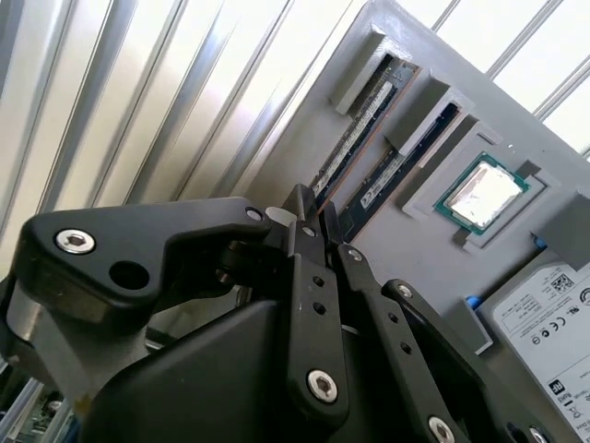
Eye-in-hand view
Comparing the silver hard drive located at (553, 323) with the surface at (46, 302), the nearer to the camera is the surface at (46, 302).
Comparing the small square silver processor chip located at (484, 194) with the surface at (85, 266), the nearer to the camera is the surface at (85, 266).
Comparing the surface at (271, 113) with the surface at (49, 376), the nearer to the camera is the surface at (49, 376).
